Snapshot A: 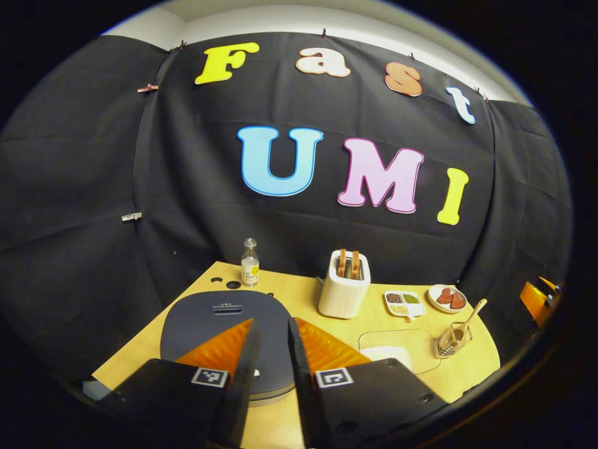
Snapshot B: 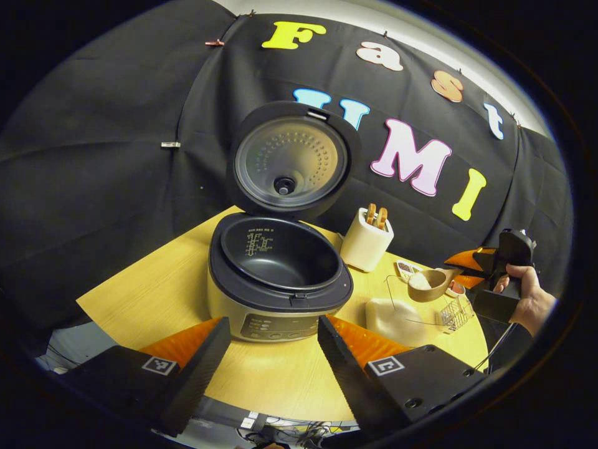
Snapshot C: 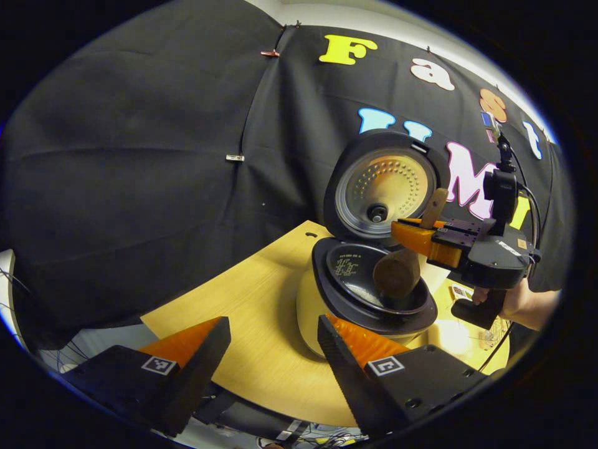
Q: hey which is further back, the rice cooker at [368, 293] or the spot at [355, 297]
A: the rice cooker at [368, 293]
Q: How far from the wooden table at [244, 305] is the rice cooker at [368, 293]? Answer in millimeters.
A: about 276 millimeters
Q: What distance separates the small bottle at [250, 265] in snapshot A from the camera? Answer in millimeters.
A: about 663 millimeters
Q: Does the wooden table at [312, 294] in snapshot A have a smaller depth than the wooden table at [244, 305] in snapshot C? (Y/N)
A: N
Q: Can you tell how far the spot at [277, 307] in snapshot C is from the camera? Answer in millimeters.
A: about 385 millimeters
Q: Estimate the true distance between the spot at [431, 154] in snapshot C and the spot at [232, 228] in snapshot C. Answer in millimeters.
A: about 936 millimeters
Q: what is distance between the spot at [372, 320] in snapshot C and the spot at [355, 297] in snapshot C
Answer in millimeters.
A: about 44 millimeters
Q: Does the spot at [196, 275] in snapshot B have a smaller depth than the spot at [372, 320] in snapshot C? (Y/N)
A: N
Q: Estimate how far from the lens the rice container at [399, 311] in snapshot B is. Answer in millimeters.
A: about 418 millimeters
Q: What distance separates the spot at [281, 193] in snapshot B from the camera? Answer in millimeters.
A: about 379 millimeters
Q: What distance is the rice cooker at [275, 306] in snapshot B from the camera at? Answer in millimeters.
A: about 215 millimeters
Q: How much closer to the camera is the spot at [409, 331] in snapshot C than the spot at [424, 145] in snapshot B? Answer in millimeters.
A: 510 millimeters
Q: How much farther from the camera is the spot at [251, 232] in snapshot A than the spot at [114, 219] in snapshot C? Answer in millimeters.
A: 370 millimeters
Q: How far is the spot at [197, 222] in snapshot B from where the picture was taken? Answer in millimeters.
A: about 921 millimeters
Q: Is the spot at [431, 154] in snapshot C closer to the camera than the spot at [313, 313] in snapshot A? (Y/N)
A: Y
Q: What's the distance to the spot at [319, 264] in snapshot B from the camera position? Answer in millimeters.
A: about 381 millimeters
